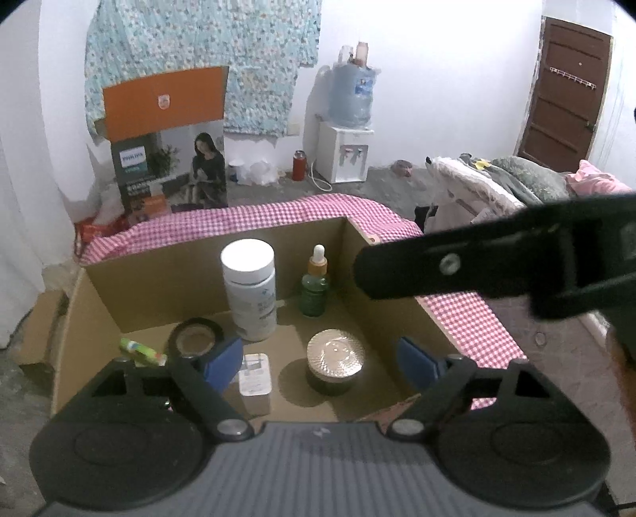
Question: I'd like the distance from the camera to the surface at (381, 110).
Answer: 1750mm

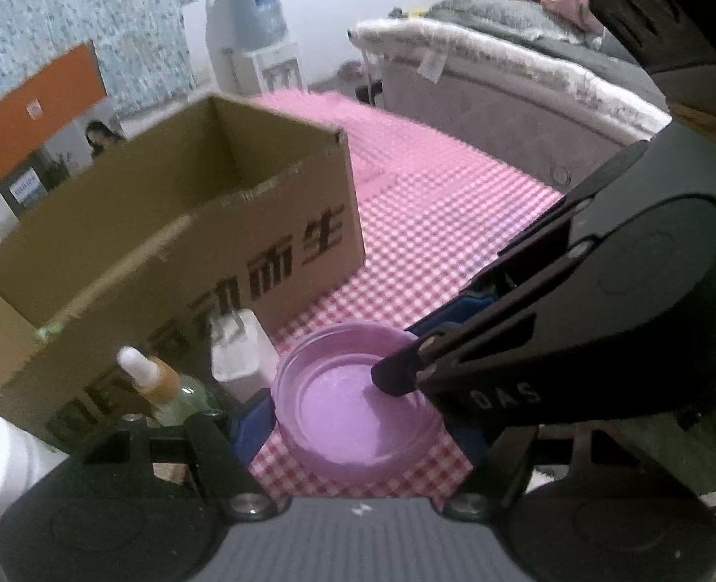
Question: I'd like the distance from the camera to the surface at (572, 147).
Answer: 485mm

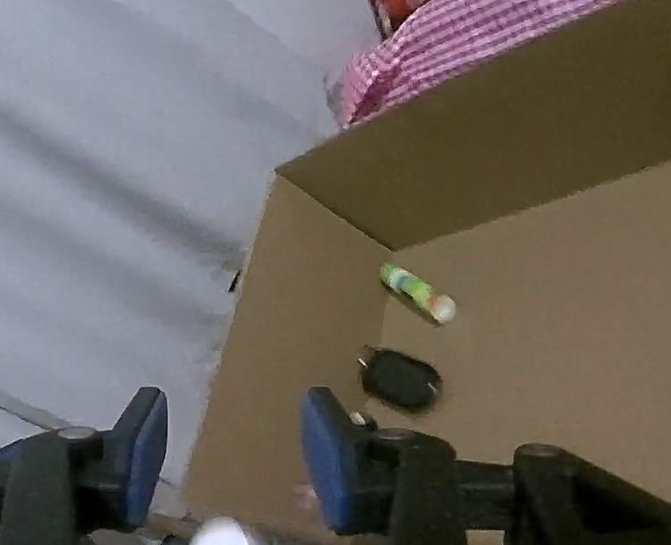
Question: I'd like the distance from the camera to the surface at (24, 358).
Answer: 1091mm

